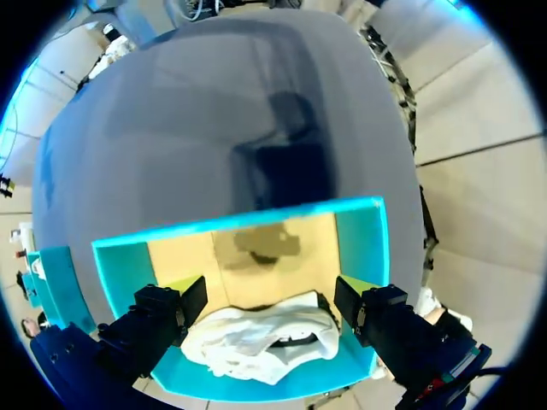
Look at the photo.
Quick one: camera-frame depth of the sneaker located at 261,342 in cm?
20.1 cm
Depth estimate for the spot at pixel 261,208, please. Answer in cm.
30.1 cm
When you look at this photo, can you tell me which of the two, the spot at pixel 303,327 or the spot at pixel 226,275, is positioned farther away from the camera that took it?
The spot at pixel 226,275
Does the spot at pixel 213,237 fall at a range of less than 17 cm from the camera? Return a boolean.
False
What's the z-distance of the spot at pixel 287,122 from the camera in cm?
30.3 cm
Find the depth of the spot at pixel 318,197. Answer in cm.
30.4 cm
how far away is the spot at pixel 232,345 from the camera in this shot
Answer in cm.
20.6 cm
